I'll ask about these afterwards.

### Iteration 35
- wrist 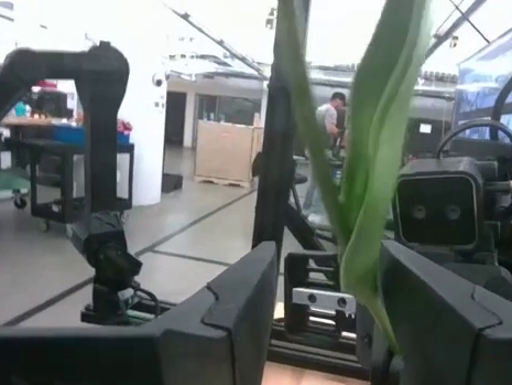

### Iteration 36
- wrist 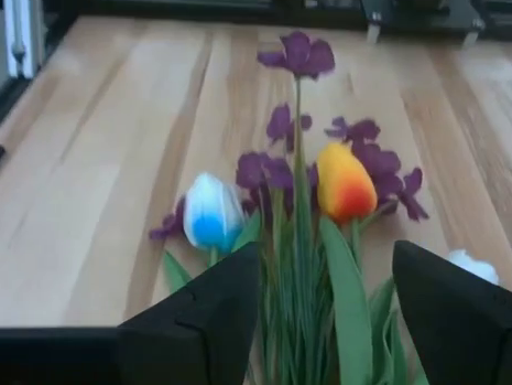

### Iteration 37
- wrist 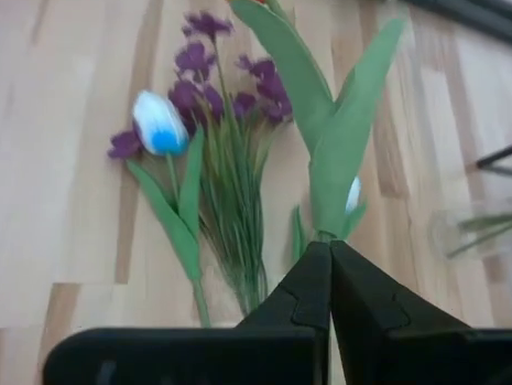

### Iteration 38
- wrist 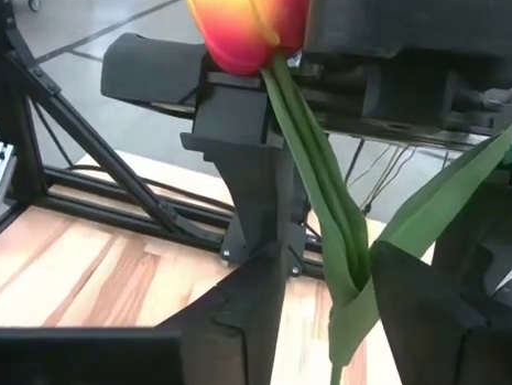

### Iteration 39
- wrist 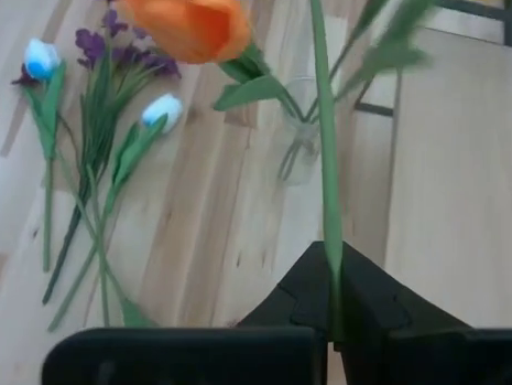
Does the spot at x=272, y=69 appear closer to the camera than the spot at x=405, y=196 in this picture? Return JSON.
{"value": false}
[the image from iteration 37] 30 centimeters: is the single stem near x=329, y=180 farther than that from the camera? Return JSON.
{"value": false}
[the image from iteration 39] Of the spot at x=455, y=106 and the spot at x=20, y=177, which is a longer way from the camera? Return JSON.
{"value": "spot at x=20, y=177"}
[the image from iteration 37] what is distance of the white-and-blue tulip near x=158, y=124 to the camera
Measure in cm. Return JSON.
{"value_cm": 26.0}
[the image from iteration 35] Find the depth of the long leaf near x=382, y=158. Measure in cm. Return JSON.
{"value_cm": 8.7}
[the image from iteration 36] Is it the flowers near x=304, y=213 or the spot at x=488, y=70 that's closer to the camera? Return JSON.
{"value": "flowers near x=304, y=213"}
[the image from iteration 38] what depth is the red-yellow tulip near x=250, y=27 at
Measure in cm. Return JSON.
{"value_cm": 9.3}
